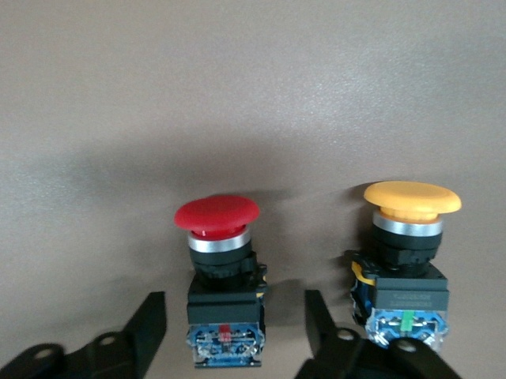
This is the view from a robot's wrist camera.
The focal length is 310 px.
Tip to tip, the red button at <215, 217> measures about 38 millimetres.
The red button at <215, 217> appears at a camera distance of 136 millimetres.
